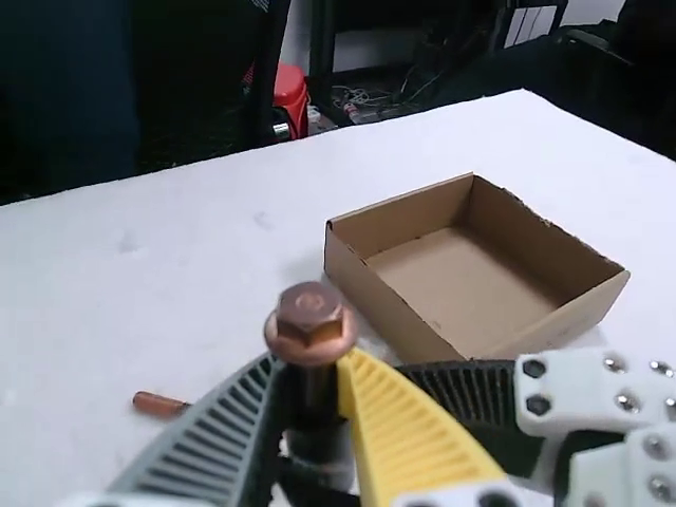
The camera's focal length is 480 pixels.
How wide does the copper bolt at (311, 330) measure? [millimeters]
Around 19 mm
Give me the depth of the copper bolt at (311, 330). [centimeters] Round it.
Around 10 cm
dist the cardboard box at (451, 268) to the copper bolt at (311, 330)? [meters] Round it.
Around 0.29 m
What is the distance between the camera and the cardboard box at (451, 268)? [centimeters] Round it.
Around 37 cm
